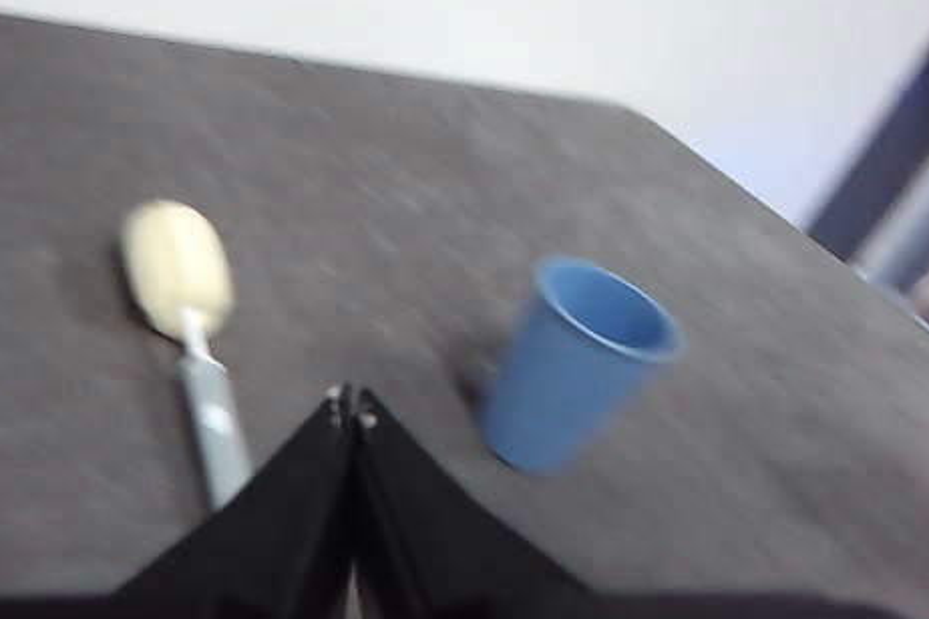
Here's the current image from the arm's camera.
sideways offset of the cup seen at (592,340) from fingertips	12.4 cm to the right
jaw tip to the grey handle seen at (208,386) distance	34.6 cm
forward distance from the jaw tips along the gripper's axis to the cup seen at (592,340)	30.8 cm
